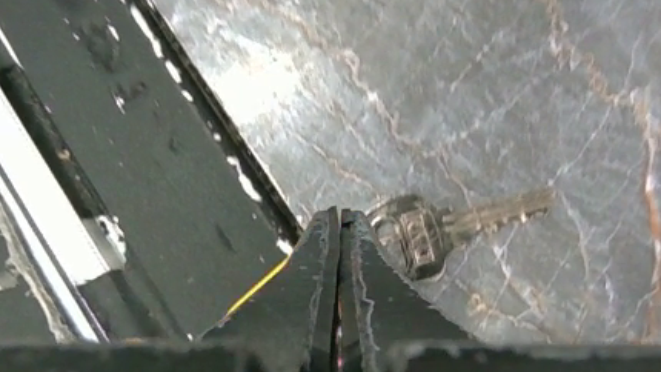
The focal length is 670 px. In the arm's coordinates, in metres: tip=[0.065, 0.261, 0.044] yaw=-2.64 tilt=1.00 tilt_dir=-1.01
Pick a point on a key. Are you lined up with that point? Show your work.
Key: at (420, 231)
Spot straight below the gripper: (353, 224)
Gap right in the picture ≈ 0.020 m
Gap up in the picture ≈ -0.002 m
Picture right, in the arm's axes = (cos(yaw), sin(yaw)) = (cos(-2.64), sin(-2.64)) = (-0.877, -0.481)
Picture up, in the arm's axes = (-sin(yaw), cos(yaw)) = (0.481, -0.877)
Move = gap right × picture right + gap up × picture up = 0.020 × (-0.877, -0.481) + (-0.002) × (0.481, -0.877) = (-0.019, -0.008) m
Target = tip + move = (0.065, 0.261) + (-0.019, -0.008) = (0.046, 0.253) m
Distance to move = √((-0.019)² + (-0.008)²) = 0.021 m
Lined up (within 0.02 m)? 0.021 ≥ 0.02, so no
